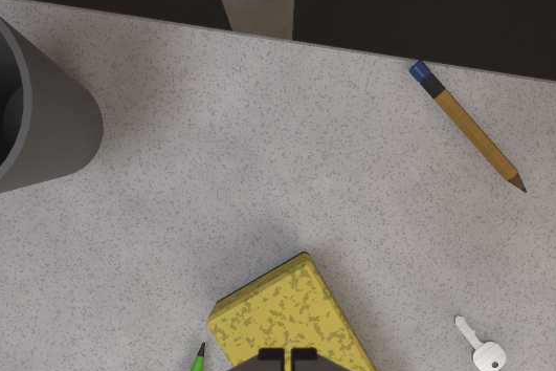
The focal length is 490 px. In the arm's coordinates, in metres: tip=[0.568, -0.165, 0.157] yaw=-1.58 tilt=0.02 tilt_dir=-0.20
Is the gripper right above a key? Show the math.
Key: pixel (482, 349)
Where the gripper would land: (286, 275)
Error right in the picture: about 0.116 m
Error up in the picture: about -0.052 m
Picture right, in the arm's axes = (cos(yaw), sin(yaw)) = (cos(-1.58), sin(-1.58)) = (-0.009, -1.000)
Picture up, in the arm's axes = (-sin(yaw), cos(yaw)) = (1.000, -0.009)
Move = error right * picture right + error up * picture up = 0.116 * (-0.009, -1.000) + (-0.052) * (1.000, -0.009) = (-0.053, -0.116) m
Target = tip + move = (0.568, -0.165) + (-0.053, -0.116) = (0.515, -0.281) m
Length of the move = sqrt((-0.053)^2 + (-0.116)^2) = 0.128 m
Lined up (within 0.02 m)? 0.128 >= 0.02, so no
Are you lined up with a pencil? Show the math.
Pencil: pixel (466, 124)
Where the gripper would land: (286, 275)
Error right in the picture: about 0.101 m
Error up in the picture: about 0.079 m
Picture right, in the arm's axes = (cos(yaw), sin(yaw)) = (cos(-1.58), sin(-1.58)) = (-0.009, -1.000)
Picture up, in the arm's axes = (-sin(yaw), cos(yaw)) = (1.000, -0.009)
Move = error right * picture right + error up * picture up = 0.101 * (-0.009, -1.000) + 0.079 * (1.000, -0.009) = (0.078, -0.102) m
Target = tip + move = (0.568, -0.165) + (0.078, -0.102) = (0.646, -0.267) m
Length of the move = sqrt(0.078^2 + (-0.102)^2) = 0.128 m
Lined up (within 0.02 m)? 0.128 >= 0.02, so no
